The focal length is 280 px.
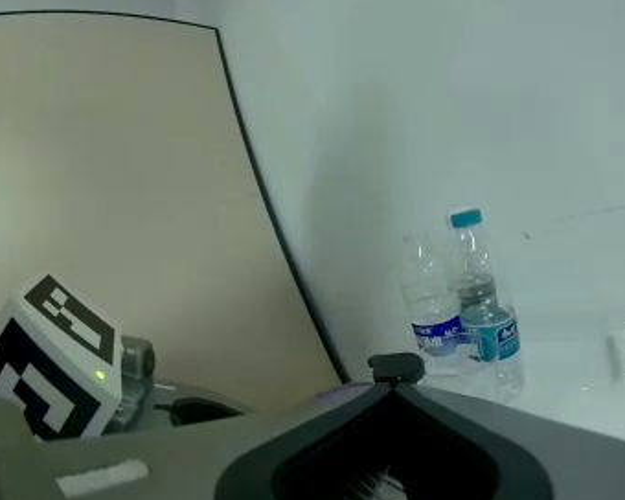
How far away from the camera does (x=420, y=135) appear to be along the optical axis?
40.6 cm

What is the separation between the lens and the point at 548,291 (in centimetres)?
30.4

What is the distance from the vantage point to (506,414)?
0.065 m

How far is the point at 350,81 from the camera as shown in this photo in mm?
482

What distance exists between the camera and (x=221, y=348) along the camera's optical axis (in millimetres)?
564

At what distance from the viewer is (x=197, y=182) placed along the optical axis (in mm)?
643

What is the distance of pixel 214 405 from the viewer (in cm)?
19.6

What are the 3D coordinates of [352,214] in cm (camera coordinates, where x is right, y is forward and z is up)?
(7.6, 54.8, 7.1)

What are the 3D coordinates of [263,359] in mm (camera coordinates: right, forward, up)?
(-112, 596, -232)

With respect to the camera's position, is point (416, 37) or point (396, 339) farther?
point (396, 339)

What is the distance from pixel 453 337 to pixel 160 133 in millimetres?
722

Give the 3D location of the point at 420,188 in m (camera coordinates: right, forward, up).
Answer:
(0.173, 0.428, 0.104)

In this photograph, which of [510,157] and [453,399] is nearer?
[453,399]

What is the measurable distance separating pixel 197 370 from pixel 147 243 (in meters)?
0.259

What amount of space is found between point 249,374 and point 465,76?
0.670 metres

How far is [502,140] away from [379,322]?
419mm

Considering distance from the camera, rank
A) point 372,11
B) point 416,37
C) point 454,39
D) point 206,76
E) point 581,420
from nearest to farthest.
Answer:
point 581,420 < point 454,39 < point 416,37 < point 372,11 < point 206,76

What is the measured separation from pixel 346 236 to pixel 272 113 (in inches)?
14.03

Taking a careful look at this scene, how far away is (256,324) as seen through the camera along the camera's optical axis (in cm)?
61.5

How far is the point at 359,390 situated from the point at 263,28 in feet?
2.731

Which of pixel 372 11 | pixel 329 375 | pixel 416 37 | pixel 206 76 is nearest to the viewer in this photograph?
pixel 416 37

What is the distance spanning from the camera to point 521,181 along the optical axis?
1.007 feet

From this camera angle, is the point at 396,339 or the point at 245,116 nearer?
the point at 396,339
